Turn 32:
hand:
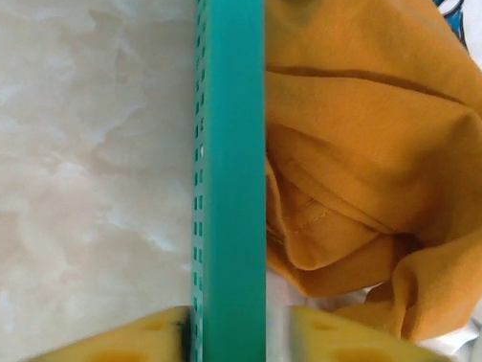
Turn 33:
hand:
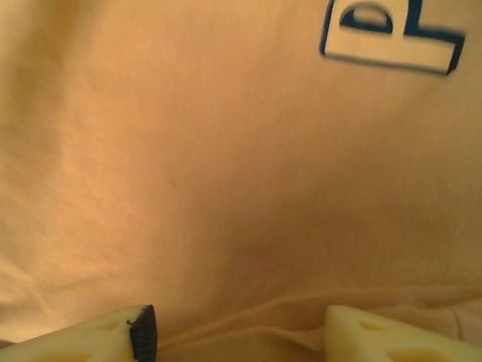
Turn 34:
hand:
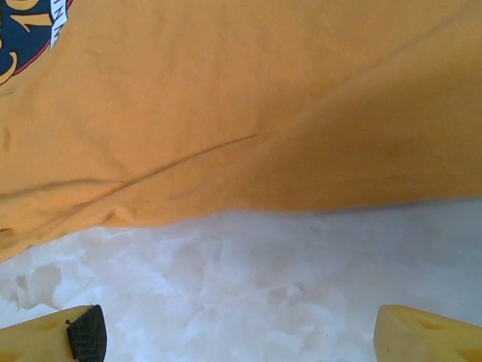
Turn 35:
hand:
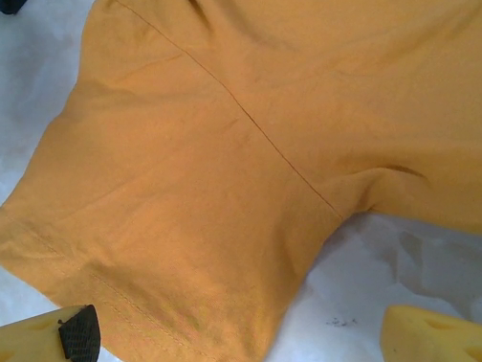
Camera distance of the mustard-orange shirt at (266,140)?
0.188 meters
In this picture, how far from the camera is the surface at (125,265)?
0.194 meters
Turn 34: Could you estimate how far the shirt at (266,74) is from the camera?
0.202 meters
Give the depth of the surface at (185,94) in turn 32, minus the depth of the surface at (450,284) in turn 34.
0.043 meters
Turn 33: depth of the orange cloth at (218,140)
0.113 meters
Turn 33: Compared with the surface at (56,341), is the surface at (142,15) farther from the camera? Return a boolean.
True
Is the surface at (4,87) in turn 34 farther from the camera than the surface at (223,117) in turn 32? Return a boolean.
True
